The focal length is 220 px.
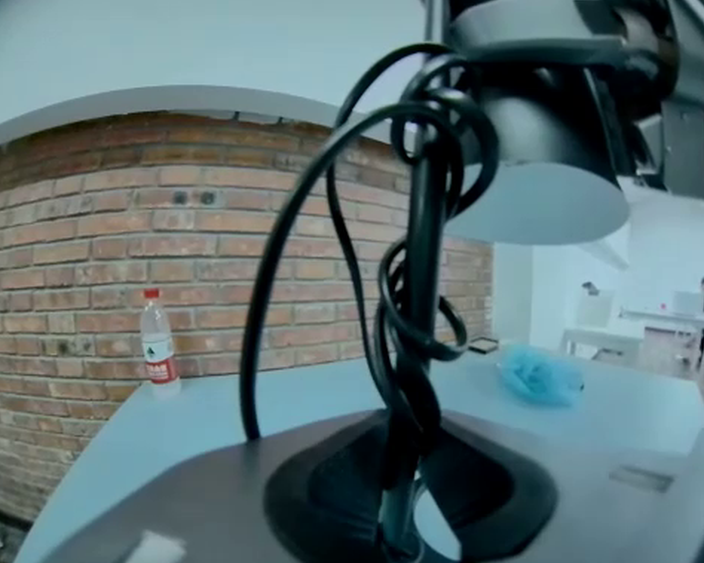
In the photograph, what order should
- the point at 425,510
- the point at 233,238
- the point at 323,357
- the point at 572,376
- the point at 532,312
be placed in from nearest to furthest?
the point at 425,510, the point at 572,376, the point at 233,238, the point at 323,357, the point at 532,312

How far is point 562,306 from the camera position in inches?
33.27

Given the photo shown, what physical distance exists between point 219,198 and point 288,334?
390mm

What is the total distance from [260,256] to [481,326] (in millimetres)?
888

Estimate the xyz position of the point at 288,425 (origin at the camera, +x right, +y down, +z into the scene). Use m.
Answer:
(-0.117, 0.241, 0.340)

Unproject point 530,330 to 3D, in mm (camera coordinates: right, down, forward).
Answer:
(738, 196, 729)

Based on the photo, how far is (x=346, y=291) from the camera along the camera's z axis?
2.121 feet

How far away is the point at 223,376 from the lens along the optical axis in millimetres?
525

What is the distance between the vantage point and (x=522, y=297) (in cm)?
76.8

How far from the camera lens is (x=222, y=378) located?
0.518 metres

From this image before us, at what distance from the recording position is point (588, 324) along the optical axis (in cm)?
84.9

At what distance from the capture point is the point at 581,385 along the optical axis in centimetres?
28.5

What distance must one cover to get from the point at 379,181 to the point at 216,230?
1.572ft

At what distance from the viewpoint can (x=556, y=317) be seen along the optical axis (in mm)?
820

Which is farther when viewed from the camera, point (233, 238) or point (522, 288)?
point (522, 288)

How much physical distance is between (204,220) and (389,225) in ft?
1.683

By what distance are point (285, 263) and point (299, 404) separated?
34.6cm

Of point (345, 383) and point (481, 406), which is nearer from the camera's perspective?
point (481, 406)

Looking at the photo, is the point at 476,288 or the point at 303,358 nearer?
the point at 303,358

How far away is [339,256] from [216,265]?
0.318 m

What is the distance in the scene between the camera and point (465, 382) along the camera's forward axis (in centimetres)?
44.6

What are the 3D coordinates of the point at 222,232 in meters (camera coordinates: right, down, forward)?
(-0.322, -0.123, 0.535)

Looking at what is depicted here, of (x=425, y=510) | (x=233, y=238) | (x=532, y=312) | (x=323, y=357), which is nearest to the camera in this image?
(x=425, y=510)
